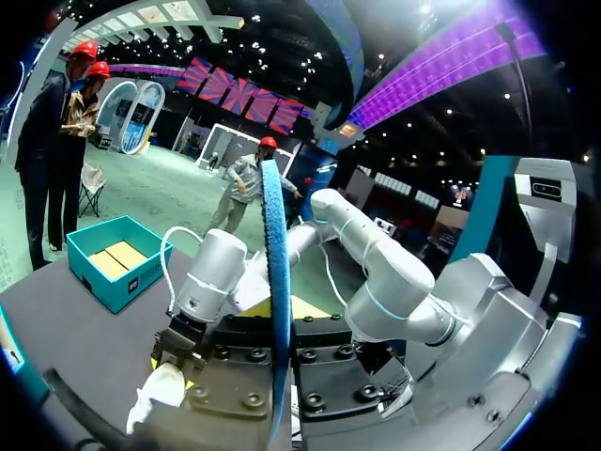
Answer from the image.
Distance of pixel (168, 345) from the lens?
about 28 cm
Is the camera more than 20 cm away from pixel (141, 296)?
yep
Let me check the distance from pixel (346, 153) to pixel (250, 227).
about 410 cm
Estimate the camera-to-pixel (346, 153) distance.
about 615 cm
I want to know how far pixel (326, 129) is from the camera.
about 604 cm
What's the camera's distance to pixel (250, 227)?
about 431 cm
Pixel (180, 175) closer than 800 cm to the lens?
yep
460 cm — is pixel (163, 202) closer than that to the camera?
yep
